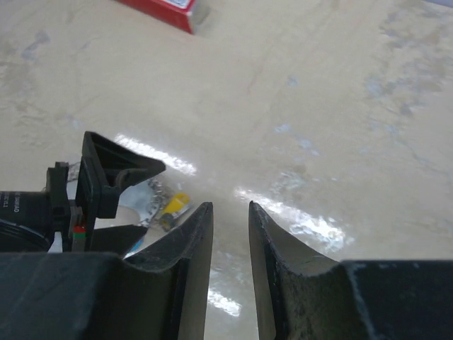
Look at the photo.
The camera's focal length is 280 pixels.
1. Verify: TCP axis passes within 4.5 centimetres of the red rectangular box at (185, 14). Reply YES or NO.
NO
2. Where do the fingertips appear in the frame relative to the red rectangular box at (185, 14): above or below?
below
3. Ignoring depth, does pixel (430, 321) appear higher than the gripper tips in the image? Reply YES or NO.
NO
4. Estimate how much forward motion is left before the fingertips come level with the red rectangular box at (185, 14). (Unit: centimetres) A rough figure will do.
approx. 34 centimetres
